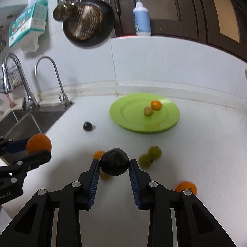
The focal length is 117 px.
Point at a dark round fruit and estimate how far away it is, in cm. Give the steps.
Location: (114, 161)
Edges: (100, 169), (128, 156)
Size in the image = sqrt((128 - 100)^2 + (169 - 156)^2) = 31 px
True size ≈ 3.0 cm
Depth = focal length * true size / size in the image = 117 * 3.0 / 31 = 11.3 cm
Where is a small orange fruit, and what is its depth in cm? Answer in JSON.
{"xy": [156, 105], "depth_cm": 34.4}
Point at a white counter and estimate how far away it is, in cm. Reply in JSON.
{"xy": [207, 152], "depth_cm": 21.5}
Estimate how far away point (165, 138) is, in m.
0.272
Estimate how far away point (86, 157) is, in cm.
25.9
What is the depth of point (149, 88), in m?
0.438
